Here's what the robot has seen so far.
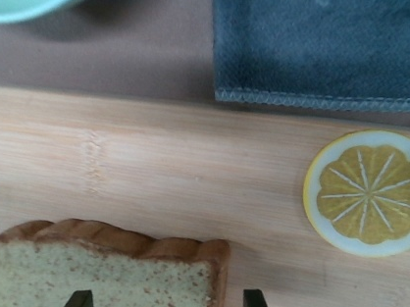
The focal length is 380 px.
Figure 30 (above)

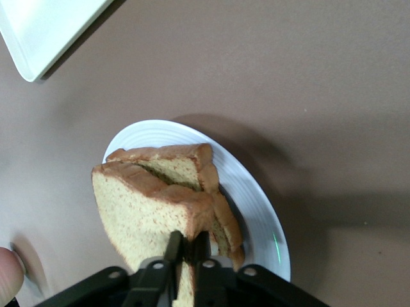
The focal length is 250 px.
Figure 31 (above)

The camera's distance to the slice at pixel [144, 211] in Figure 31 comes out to 6.9 in.
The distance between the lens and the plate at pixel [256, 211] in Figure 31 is 6.9 in.
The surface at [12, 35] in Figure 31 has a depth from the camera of 14.2 in.
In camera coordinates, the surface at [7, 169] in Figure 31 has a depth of 22.6 in.
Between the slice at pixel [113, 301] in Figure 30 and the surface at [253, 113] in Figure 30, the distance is 4.9 in.
